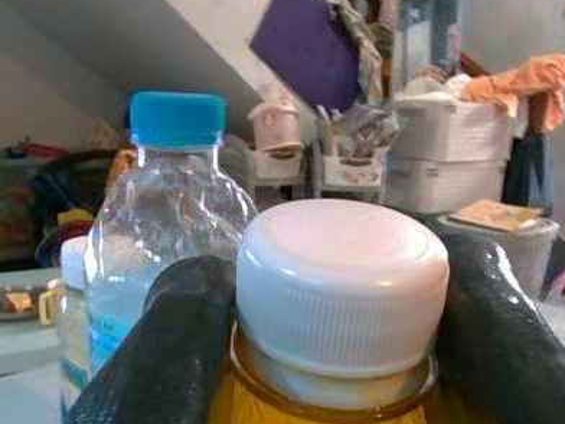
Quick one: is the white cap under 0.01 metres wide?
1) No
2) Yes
1)
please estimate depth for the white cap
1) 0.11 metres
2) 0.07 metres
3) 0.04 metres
2)
